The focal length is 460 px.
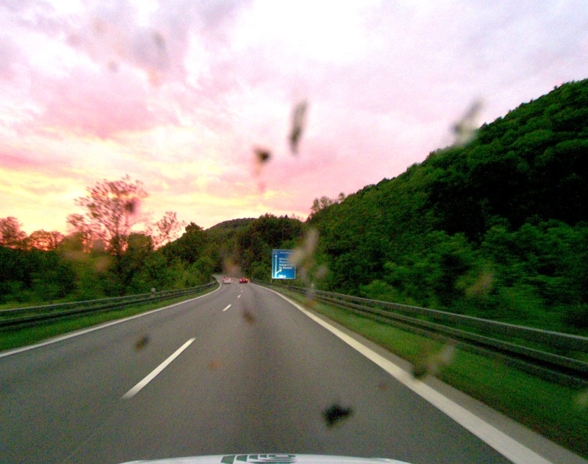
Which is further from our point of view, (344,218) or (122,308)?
(344,218)

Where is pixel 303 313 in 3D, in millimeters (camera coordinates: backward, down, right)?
(-21174, 3759, 409)

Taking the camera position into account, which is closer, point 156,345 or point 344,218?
point 156,345

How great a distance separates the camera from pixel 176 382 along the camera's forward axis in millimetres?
6791

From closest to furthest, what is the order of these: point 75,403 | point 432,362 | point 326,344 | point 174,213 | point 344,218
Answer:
point 75,403
point 432,362
point 326,344
point 344,218
point 174,213

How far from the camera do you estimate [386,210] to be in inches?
1755

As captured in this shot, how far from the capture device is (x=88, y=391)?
6016mm

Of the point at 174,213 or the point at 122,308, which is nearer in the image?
the point at 122,308

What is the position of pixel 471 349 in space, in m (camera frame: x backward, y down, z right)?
(-7.54, 1.90, 2.85)

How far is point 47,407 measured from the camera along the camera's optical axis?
5253mm

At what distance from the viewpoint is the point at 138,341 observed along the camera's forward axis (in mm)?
11839

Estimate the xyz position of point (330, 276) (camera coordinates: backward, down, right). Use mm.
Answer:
(-61160, 5974, 4663)

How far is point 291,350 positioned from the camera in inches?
388

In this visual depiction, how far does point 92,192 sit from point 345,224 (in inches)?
1051

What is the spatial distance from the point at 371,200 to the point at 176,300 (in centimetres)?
2059

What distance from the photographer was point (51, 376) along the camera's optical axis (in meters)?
7.22

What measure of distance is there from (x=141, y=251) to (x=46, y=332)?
3859 cm

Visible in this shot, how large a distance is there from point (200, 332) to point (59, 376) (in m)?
6.65

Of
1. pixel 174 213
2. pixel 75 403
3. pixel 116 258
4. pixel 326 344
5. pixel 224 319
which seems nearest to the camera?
pixel 75 403

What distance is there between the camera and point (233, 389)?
20.7 ft

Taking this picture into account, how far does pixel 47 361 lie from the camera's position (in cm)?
871

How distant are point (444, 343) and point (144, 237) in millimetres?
44766

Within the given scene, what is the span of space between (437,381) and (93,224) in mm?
48803
